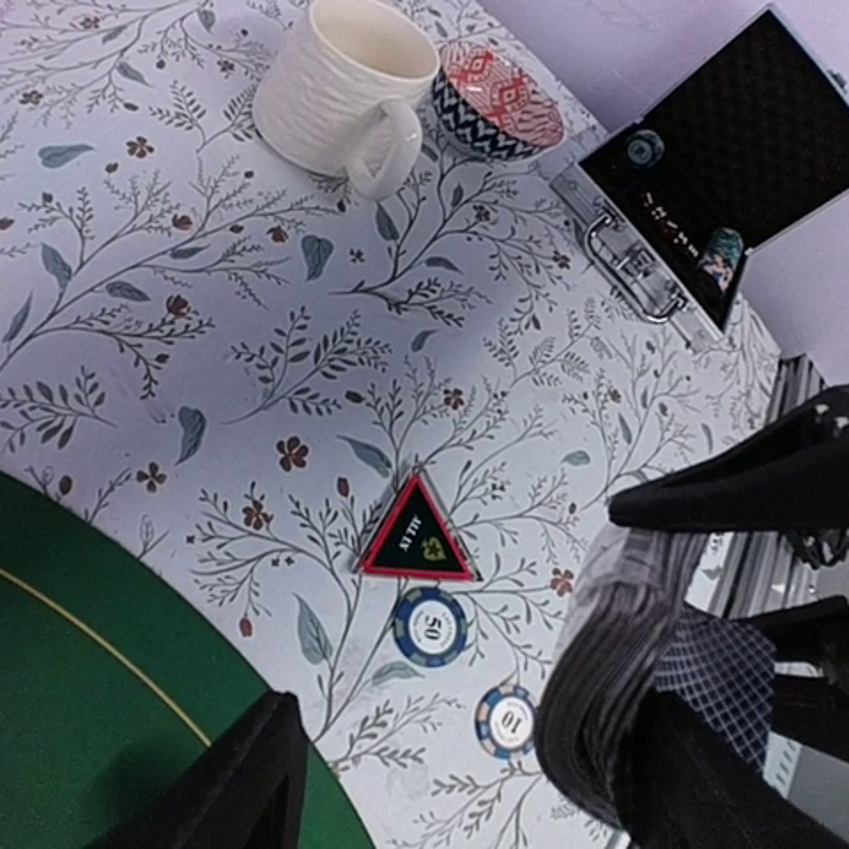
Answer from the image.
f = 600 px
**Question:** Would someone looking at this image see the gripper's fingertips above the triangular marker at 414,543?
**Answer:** no

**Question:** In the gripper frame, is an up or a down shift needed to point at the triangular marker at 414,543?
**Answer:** down

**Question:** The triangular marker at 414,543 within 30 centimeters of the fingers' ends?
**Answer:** yes

